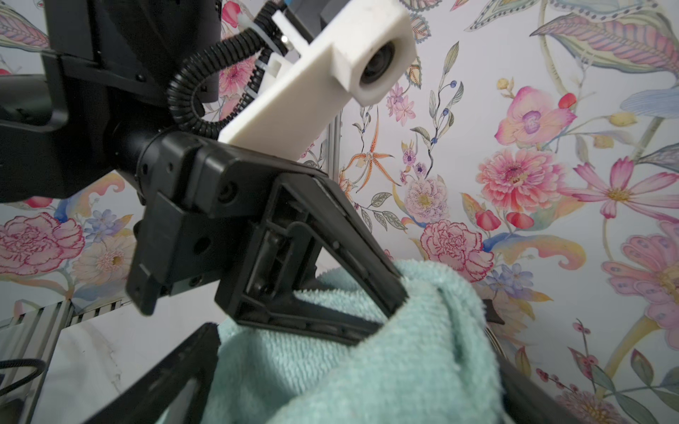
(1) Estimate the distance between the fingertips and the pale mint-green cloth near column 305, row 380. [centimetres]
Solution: 1.8
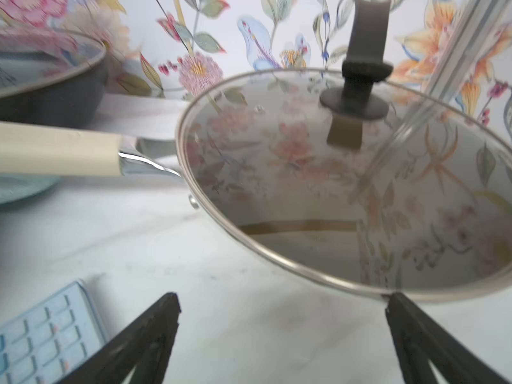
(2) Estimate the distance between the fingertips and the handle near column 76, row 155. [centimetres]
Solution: 15.5
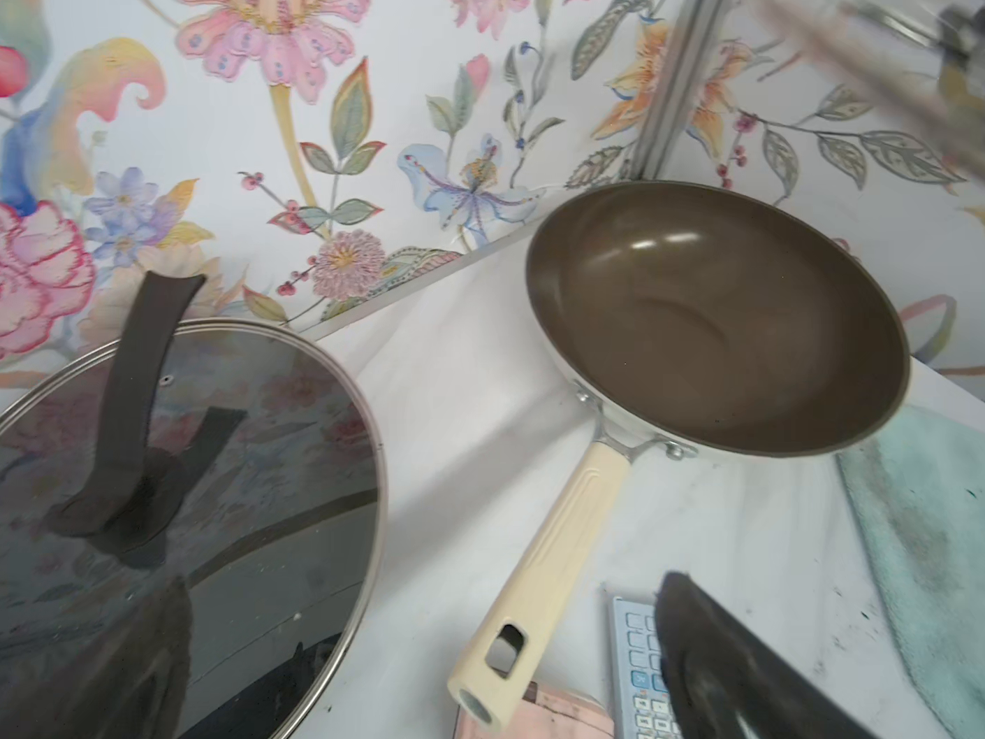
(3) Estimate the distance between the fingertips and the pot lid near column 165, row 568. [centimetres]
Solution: 27.4
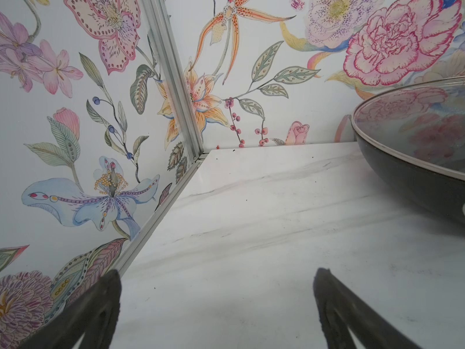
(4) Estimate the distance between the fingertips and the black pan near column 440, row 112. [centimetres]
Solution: 43.5
